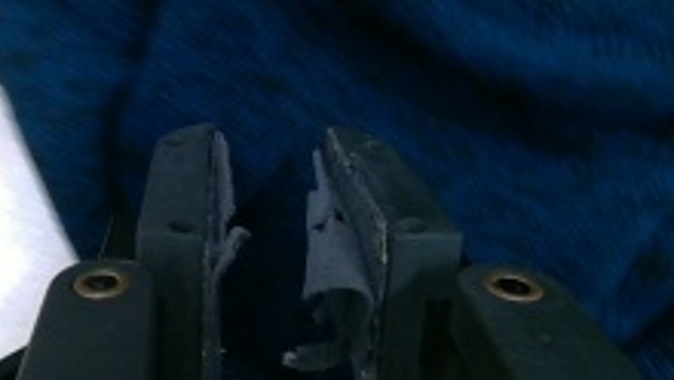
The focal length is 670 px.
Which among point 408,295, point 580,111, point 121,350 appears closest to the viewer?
point 121,350

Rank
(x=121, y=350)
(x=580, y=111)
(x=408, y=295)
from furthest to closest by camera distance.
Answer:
(x=580, y=111) > (x=408, y=295) > (x=121, y=350)

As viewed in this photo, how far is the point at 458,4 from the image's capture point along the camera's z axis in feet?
0.402

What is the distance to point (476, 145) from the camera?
0.111 metres

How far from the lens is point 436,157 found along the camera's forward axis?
11.1 centimetres

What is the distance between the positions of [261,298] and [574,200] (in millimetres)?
49

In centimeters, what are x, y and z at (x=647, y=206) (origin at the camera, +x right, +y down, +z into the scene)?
(4.4, 0.2, 10.6)

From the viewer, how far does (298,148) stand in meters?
0.109

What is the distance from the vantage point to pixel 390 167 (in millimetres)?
92

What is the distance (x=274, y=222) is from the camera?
0.342 feet

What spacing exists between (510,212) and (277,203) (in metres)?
0.035

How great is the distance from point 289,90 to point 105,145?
33 mm

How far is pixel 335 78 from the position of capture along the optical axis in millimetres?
114

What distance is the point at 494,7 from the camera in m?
0.133

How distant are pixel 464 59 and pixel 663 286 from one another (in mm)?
43

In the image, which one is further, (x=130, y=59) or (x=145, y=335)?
(x=130, y=59)

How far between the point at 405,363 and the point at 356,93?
0.049 meters

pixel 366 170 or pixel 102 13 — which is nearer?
pixel 366 170

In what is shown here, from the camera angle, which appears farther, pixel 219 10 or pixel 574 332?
pixel 219 10

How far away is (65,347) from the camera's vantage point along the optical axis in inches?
2.33

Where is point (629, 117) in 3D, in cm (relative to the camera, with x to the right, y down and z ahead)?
(4.9, -1.3, 12.5)

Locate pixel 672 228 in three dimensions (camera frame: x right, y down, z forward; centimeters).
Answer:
(4.7, 0.5, 10.5)

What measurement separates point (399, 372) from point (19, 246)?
2.94 inches
